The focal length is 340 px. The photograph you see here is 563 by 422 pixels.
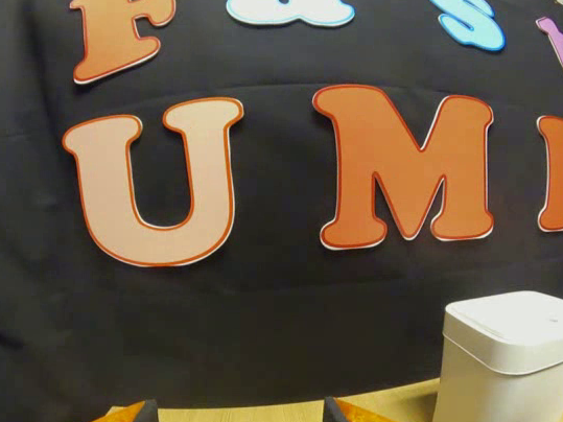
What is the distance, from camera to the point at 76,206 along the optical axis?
1.533ft

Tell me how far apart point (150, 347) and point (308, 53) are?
1.993 feet

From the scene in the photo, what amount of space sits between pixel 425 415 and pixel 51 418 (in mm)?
691

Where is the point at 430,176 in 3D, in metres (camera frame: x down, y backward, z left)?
(-0.070, -0.501, -0.240)

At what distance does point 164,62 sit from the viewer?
18.62 inches

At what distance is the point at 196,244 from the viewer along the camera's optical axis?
18.84 inches

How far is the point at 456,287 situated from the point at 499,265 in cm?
11.6

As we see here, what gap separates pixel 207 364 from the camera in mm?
490

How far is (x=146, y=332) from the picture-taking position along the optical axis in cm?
47.6

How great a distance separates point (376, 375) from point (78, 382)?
0.557 metres

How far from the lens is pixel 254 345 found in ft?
1.631

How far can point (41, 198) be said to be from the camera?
17.97 inches

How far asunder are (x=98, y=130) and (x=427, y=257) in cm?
57.9

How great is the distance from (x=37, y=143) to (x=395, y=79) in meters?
0.616

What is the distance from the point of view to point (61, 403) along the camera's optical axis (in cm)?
41.7

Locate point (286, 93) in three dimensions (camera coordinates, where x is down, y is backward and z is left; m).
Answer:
(-0.205, -0.484, -0.012)

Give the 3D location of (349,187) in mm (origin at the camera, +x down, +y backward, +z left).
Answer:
(-41, -489, -101)

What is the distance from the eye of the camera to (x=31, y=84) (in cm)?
46.1
